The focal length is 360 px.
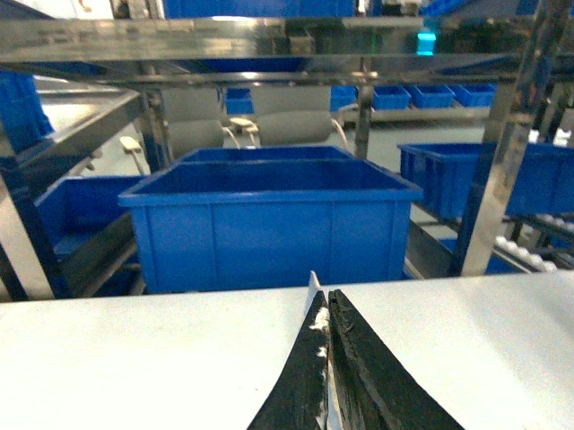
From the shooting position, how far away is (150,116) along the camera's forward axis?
1.116m

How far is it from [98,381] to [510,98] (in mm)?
583

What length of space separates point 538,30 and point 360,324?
0.462 meters

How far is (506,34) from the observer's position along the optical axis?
39.3cm

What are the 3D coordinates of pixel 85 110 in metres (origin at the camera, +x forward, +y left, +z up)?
(0.883, 0.509, 0.276)

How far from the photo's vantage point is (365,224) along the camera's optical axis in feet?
1.931

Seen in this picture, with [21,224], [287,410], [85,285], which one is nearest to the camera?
[287,410]

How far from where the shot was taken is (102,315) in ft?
1.622

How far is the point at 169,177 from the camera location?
781mm

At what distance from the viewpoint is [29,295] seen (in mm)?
534

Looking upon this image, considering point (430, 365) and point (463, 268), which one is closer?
point (430, 365)

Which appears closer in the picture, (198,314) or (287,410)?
(287,410)

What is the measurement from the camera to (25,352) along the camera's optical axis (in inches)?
17.41

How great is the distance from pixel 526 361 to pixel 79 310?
0.579 meters

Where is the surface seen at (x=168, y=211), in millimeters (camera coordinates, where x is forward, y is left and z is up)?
(561, 195, 17)

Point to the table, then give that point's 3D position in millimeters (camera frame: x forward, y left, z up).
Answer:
(135, 359), at (434, 190, -165)

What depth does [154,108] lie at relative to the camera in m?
1.109

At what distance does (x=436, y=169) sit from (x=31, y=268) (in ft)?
3.008
